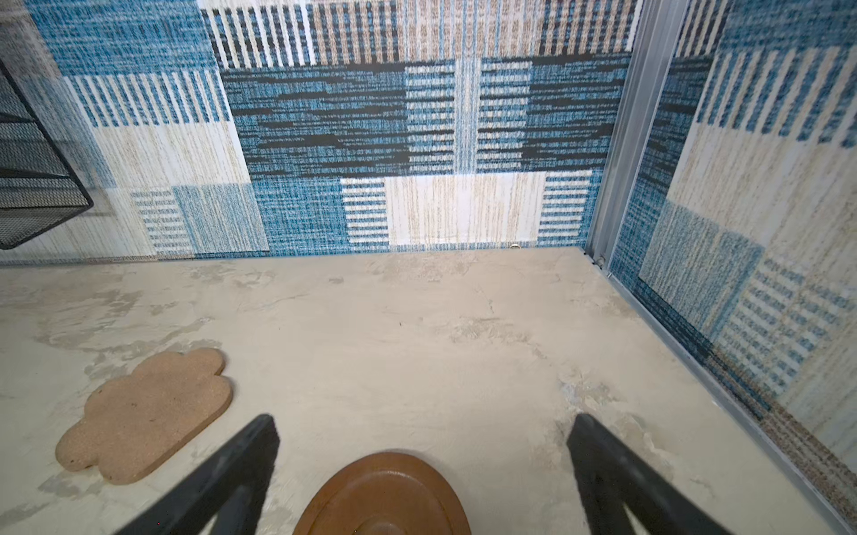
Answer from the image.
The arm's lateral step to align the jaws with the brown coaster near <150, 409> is two hundred thirty-three millimetres left.
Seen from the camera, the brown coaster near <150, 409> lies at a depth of two hundred fifty-nine millimetres.
